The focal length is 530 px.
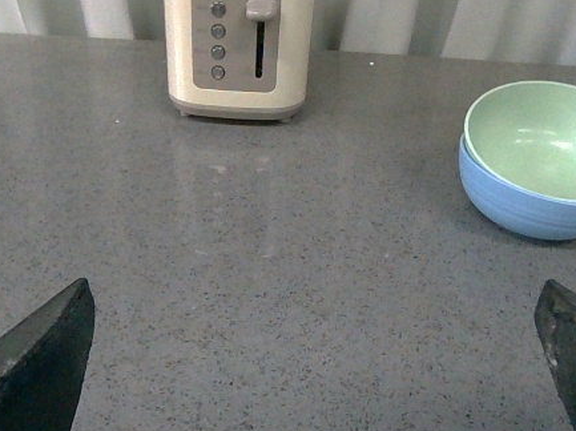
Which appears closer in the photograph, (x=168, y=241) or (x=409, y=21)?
(x=168, y=241)

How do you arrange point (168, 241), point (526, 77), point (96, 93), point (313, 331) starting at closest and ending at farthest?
point (313, 331)
point (168, 241)
point (96, 93)
point (526, 77)

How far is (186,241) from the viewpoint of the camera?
1.315ft

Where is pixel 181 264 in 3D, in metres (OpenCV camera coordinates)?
(-0.077, 0.035, 0.381)

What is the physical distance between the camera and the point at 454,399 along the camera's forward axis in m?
0.30

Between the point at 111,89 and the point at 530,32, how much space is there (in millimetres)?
606

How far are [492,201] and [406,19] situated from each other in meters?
0.46

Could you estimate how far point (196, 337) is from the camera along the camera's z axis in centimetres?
32.7

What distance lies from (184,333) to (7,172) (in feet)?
0.84

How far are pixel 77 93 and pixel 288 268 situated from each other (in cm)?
38.7

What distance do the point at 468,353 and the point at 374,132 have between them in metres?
0.30

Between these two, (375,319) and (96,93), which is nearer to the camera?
(375,319)

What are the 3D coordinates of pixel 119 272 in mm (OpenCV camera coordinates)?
(-118, 39, 368)

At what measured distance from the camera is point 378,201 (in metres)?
0.46

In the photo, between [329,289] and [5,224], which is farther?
[5,224]

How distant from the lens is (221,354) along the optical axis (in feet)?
1.04

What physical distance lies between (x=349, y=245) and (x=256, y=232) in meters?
0.07

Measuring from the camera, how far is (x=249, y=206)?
0.45m

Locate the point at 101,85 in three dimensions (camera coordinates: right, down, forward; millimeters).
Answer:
(-231, -161, 639)

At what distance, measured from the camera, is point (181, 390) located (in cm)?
29.6

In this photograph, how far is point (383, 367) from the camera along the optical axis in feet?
1.04

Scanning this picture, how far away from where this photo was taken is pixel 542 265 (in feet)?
1.34

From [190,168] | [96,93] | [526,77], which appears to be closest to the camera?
[190,168]
